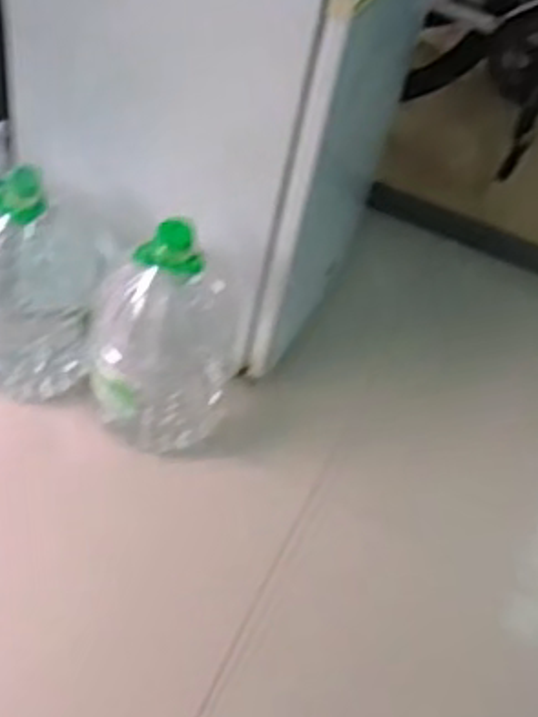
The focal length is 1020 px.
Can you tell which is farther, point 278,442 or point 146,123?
point 278,442

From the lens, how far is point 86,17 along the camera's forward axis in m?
1.532

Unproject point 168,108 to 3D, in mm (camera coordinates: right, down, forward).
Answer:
(-159, -393, 1587)

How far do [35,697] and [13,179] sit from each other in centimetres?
78.5

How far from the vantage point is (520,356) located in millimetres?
2120

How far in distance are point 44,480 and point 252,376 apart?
418mm

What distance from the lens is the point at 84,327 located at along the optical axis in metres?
1.754

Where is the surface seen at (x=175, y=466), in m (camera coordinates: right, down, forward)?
(-0.165, 0.188, 1.778)

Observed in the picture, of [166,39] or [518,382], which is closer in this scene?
[166,39]

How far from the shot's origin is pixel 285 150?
5.070 feet

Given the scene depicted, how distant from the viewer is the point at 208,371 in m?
1.764

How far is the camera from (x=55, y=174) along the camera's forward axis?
1665 mm

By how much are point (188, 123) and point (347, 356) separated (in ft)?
2.004

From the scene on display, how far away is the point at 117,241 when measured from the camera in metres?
1.702

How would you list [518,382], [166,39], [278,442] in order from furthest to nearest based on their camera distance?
1. [518,382]
2. [278,442]
3. [166,39]

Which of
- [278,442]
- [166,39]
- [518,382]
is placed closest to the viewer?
[166,39]

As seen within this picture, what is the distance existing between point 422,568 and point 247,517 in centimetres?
36.8

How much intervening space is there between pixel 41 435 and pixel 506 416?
0.929 m

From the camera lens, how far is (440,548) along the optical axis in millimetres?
1999

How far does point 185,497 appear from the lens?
175.8cm

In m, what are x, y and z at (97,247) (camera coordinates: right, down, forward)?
(-0.293, -0.190, 1.709)

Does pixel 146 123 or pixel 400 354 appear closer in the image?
pixel 146 123

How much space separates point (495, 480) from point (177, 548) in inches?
27.47
